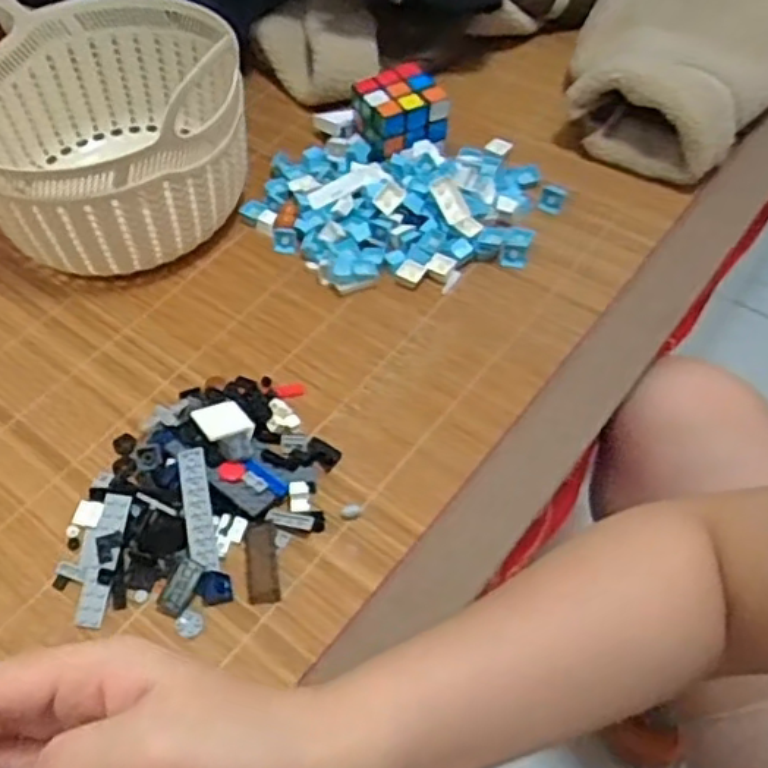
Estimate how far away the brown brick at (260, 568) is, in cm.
48.1
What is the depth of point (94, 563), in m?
0.479
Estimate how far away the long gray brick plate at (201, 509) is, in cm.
49.6
